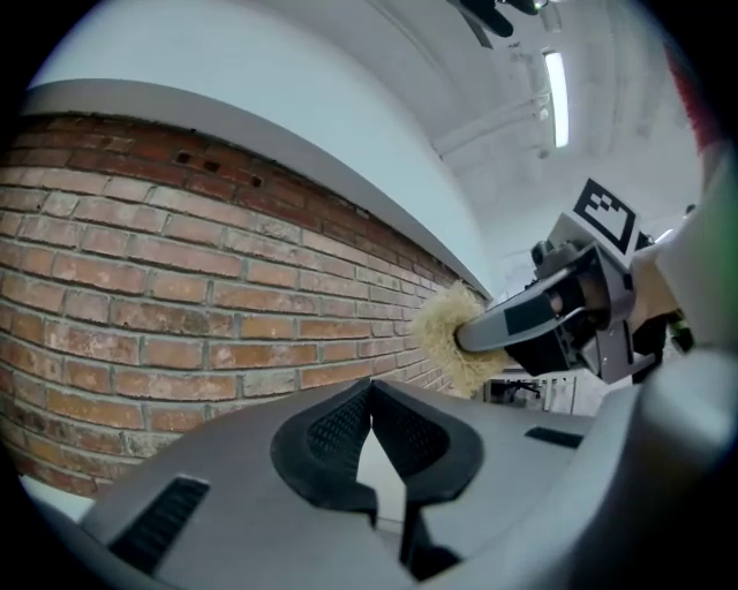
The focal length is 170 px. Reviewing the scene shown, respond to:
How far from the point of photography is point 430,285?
95.9cm

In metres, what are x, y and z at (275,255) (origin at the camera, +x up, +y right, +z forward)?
(0.093, -0.218, 0.371)

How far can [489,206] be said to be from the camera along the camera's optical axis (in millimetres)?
2652

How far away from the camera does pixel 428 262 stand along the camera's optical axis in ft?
3.244

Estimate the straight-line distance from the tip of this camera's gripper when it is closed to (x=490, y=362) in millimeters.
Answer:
93

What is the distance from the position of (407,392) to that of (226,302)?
1.169 feet

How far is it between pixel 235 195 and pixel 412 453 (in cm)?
51.5

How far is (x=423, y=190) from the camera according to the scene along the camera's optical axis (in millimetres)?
804

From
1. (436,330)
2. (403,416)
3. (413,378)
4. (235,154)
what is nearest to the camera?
(403,416)

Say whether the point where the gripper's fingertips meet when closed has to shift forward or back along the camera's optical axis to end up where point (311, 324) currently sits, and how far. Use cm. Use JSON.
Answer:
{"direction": "forward", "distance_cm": 29.8}

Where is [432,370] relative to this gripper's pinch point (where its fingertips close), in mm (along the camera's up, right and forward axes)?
(-334, 319, 716)

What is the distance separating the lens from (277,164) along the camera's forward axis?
0.394m

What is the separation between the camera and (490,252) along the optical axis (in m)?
2.743

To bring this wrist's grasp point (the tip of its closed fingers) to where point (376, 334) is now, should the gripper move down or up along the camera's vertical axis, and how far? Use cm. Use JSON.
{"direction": "down", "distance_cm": 7.7}

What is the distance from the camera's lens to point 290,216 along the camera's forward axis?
0.412m

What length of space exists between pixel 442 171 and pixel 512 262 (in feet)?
8.076

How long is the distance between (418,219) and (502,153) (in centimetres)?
246.4

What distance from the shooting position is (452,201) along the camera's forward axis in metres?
1.358

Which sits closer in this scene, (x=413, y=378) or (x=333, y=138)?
(x=333, y=138)

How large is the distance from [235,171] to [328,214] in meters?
0.284

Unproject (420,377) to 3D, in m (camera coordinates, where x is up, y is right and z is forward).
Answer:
(-0.370, 0.229, 0.724)

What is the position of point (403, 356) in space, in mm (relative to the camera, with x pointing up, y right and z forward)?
(-241, 132, 653)

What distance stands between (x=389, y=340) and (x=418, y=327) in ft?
1.614

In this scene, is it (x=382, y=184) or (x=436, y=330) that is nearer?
(x=436, y=330)

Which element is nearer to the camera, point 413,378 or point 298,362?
point 298,362

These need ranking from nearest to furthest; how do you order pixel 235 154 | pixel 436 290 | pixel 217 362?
pixel 217 362 < pixel 235 154 < pixel 436 290

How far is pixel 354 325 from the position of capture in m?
0.504
